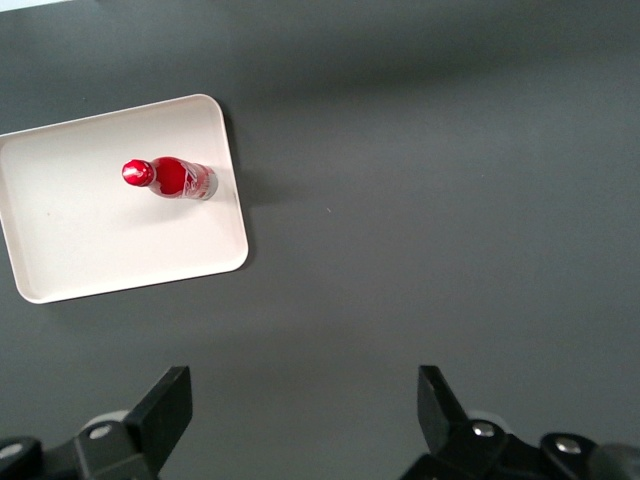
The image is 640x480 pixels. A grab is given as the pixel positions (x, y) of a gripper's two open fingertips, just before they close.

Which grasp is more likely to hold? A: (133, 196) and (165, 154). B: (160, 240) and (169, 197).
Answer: A

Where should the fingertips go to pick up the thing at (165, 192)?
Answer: [[153, 198], [160, 154]]

